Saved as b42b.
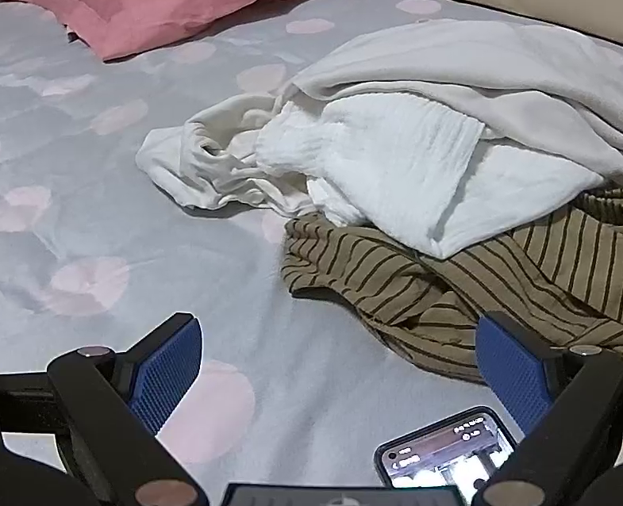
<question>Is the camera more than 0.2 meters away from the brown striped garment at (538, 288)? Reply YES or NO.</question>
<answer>YES</answer>
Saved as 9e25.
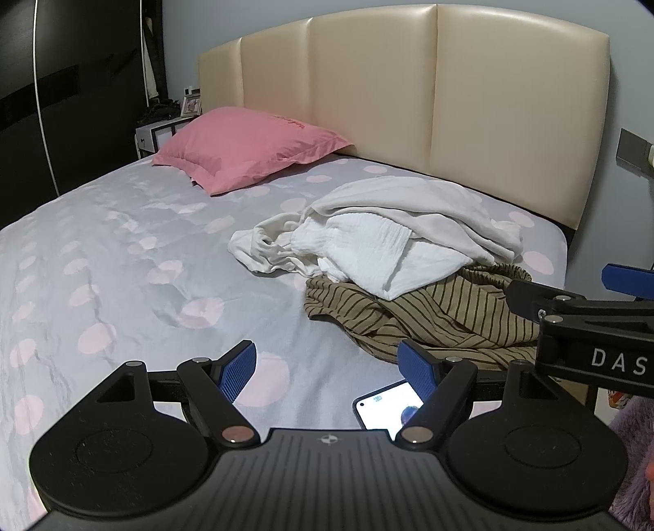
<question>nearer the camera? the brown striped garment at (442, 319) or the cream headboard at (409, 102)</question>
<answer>the brown striped garment</answer>
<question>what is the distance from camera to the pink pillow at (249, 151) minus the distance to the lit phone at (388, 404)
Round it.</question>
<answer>0.54 meters</answer>
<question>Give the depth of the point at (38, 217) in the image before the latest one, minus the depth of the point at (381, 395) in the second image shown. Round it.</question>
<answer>0.20 meters</answer>
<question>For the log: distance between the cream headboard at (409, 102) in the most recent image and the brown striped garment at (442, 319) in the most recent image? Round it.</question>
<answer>0.69 meters</answer>
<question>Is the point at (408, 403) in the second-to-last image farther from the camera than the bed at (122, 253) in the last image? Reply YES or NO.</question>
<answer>NO</answer>
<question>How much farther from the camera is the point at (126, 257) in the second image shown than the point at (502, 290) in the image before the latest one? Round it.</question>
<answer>0.20 meters</answer>
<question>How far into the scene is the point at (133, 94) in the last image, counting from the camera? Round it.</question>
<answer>1.65 meters</answer>
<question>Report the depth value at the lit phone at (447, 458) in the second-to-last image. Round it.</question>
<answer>0.29 meters</answer>
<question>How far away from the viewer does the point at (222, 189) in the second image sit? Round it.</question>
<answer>0.76 meters</answer>
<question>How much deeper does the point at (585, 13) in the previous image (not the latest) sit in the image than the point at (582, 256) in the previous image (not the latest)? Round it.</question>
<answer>0.39 meters</answer>
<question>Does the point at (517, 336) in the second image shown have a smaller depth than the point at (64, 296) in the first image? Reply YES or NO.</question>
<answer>YES</answer>
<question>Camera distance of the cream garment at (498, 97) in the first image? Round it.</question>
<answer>0.41 meters</answer>
